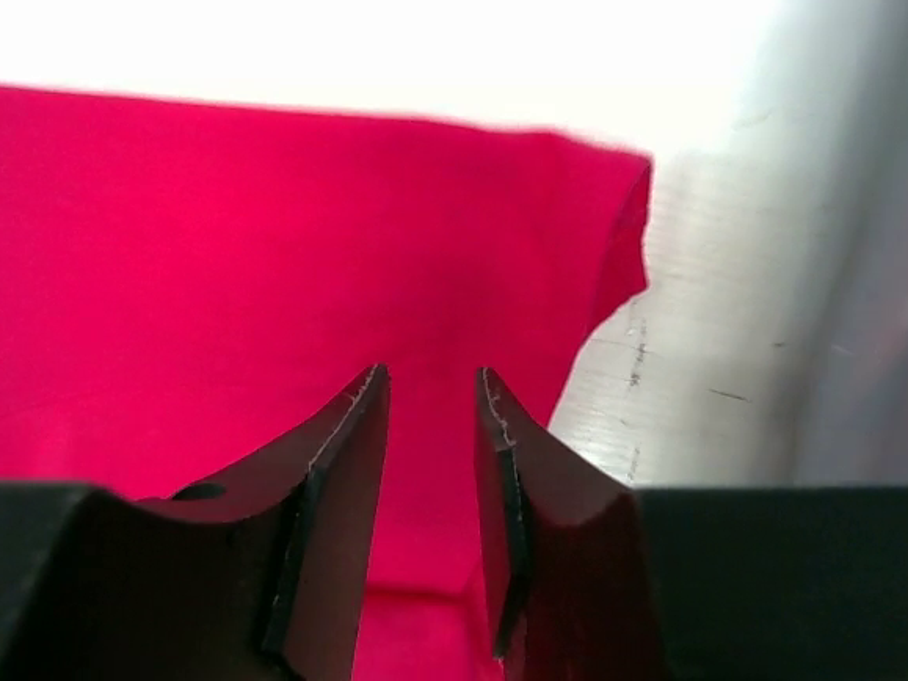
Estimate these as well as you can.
What's the horizontal offset of the red fabric at (177,272) from the tool tip in this view? Answer: The lateral shift required before the jaws line up with the red fabric at (177,272) is 8.8 cm to the left.
How far does the arm still need to advance before the fingertips are even with the red fabric at (177,272)? Answer: The along-axis distance from the fingertips to the red fabric at (177,272) works out to 5.9 cm.
